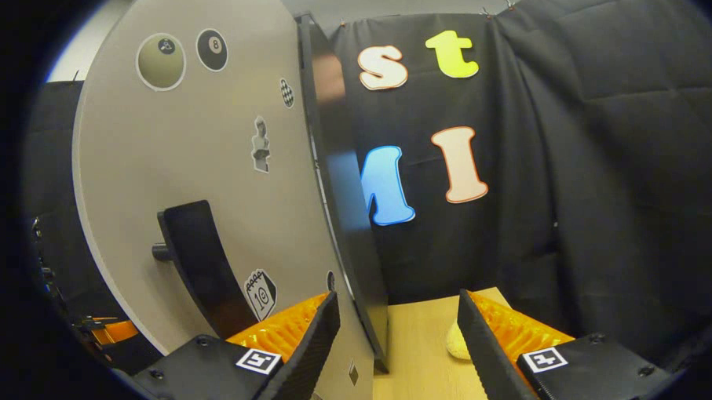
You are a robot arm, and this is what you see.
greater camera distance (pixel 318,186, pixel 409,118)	pixel 409,118
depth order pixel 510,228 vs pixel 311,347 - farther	pixel 510,228
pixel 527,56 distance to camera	66 cm
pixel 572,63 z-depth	47 cm
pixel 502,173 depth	84 cm
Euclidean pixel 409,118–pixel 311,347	91 cm
